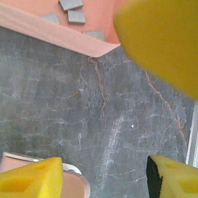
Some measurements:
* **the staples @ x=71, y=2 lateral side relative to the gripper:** Left
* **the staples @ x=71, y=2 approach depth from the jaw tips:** 0.146 m
